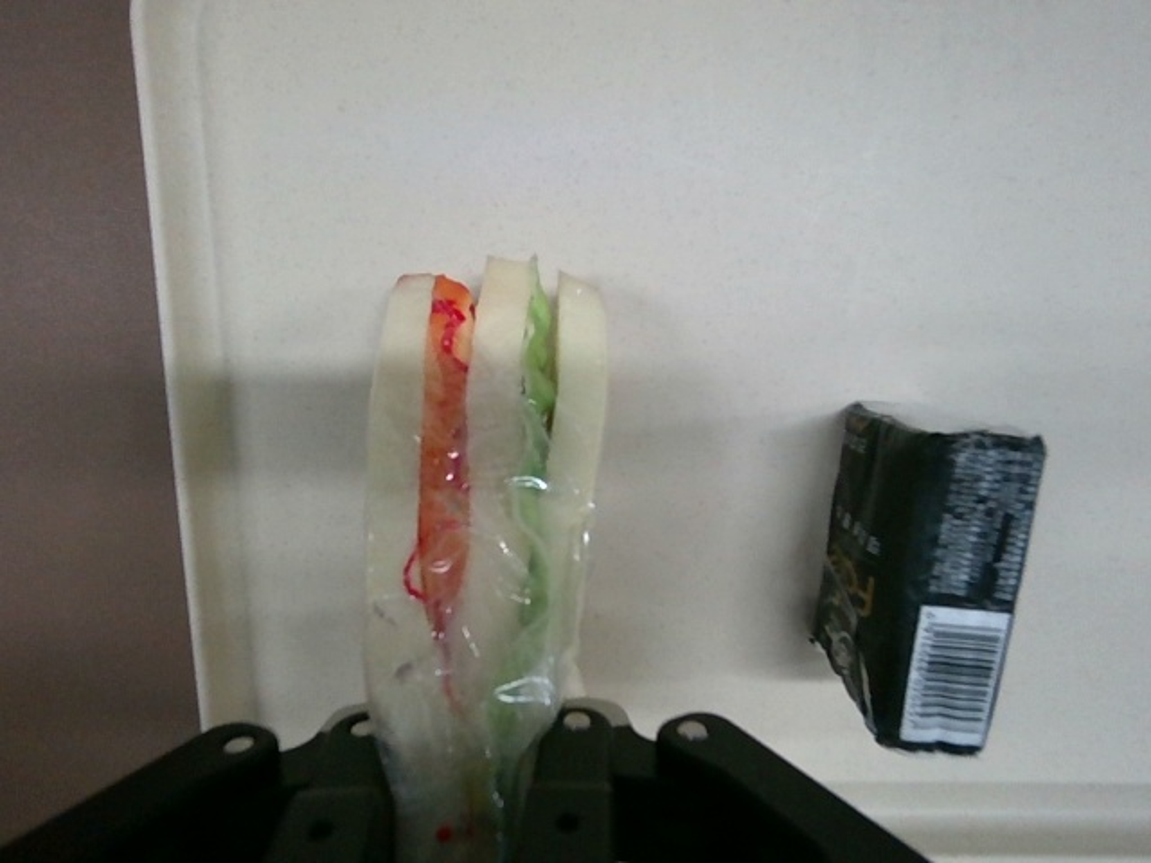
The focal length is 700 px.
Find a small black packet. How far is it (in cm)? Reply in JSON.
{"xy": [927, 576], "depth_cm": 15.1}
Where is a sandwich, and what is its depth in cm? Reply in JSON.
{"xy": [477, 522], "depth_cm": 13.1}
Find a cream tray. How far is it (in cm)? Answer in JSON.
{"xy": [810, 216], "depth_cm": 19.0}
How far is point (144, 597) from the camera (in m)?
0.213
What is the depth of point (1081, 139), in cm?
18.5
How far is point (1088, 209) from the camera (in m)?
0.188
